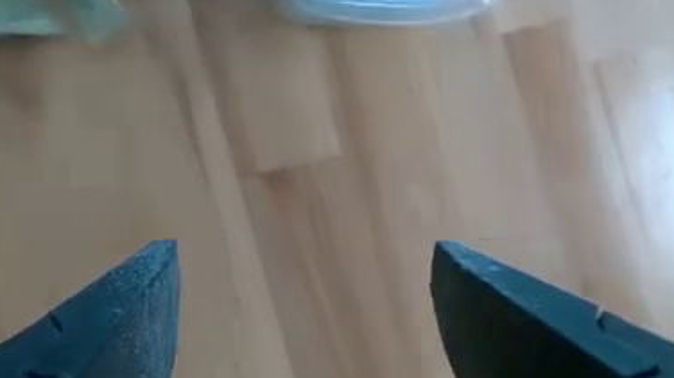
### What distance along the pointing axis separates the jaws from the container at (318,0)? Tell me briefly.
Still 3.9 inches.

### From what the wrist cam shows, up or down to be dead-on the container? Tell me briefly.
Direction: up.

### My fingers vs the container: how far apart, left to right? Tell me briefly.
0.4 inches to the right, more or less.

